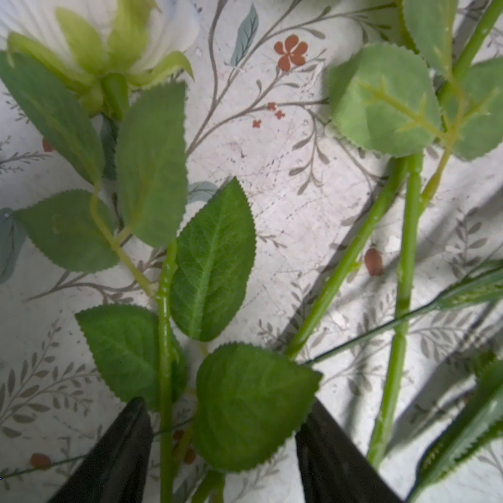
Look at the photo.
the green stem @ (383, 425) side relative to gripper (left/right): right
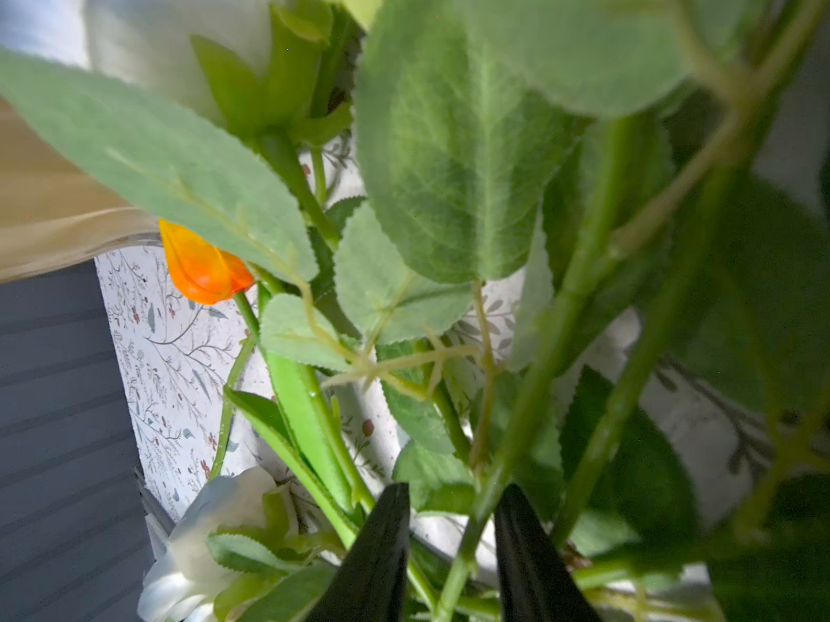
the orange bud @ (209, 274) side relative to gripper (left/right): left
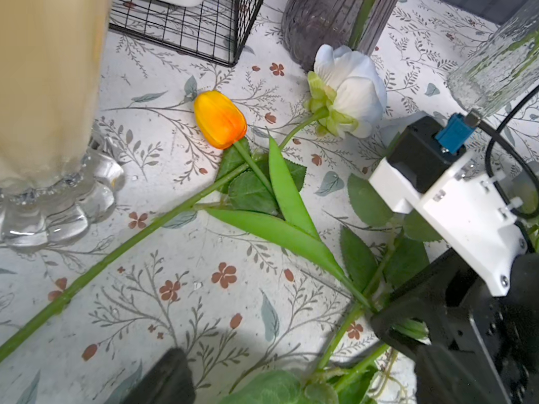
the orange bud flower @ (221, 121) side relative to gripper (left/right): left
